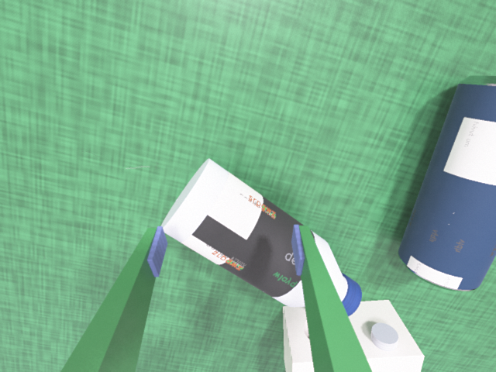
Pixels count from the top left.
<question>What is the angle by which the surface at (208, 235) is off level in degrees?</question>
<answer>1</answer>
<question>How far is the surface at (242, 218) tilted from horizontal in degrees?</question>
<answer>39</answer>
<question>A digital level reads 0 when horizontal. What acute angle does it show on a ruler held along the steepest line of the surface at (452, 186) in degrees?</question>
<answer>62</answer>
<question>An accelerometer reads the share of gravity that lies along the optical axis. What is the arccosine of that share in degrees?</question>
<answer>23</answer>
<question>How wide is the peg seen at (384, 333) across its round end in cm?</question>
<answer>1.9</answer>
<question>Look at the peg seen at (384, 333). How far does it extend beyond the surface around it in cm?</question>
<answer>0.8</answer>
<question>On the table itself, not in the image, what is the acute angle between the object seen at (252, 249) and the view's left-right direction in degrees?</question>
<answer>38</answer>
